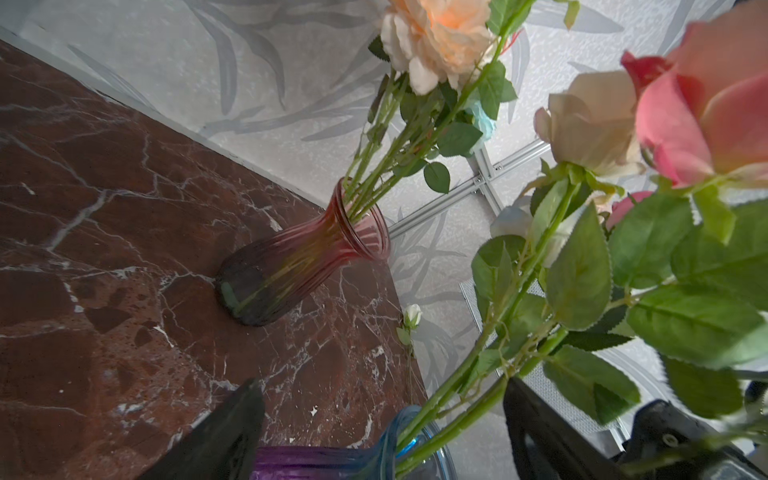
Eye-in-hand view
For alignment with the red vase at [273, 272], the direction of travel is left.
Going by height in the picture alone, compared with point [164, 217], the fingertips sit lower.
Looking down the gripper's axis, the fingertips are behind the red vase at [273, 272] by 20.6 cm.
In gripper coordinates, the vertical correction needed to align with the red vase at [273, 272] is 9.0 cm down.
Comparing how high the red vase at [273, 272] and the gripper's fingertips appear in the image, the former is higher.
